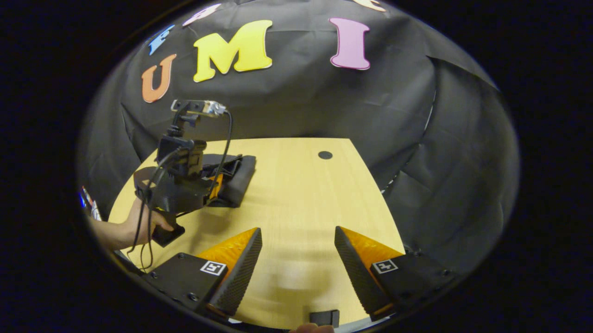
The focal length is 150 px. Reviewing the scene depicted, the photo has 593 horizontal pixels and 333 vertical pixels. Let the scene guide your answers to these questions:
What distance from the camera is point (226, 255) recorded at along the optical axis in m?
0.087

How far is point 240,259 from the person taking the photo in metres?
0.086

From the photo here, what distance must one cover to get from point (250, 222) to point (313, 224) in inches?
6.17

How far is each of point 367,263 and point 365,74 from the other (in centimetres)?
65.2

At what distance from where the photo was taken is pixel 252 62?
406 mm

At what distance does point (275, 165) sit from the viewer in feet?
1.680

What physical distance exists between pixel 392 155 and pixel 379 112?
29.1 centimetres

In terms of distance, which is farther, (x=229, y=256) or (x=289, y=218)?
(x=289, y=218)

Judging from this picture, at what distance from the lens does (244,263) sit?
8.4cm

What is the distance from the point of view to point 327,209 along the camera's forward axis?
0.369 m

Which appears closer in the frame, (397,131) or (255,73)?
(255,73)

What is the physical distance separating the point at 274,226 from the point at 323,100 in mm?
535

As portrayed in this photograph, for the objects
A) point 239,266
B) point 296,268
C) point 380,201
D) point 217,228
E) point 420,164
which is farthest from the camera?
point 420,164

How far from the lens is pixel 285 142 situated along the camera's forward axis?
63.7 centimetres

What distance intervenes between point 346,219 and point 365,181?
0.175 meters

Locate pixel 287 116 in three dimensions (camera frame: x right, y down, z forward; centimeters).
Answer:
(-4.4, -25.5, 58.7)

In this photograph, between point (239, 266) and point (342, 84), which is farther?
point (342, 84)

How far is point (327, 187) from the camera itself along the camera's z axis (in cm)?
43.1

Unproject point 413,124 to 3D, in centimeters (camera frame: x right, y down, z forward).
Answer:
(58.6, -26.3, 54.2)

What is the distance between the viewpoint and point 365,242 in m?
0.107

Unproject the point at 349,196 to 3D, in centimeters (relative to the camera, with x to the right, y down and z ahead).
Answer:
(14.8, 8.5, 40.1)

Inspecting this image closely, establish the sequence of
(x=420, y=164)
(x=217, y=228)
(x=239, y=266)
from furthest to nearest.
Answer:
1. (x=420, y=164)
2. (x=217, y=228)
3. (x=239, y=266)

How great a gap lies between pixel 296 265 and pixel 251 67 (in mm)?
721
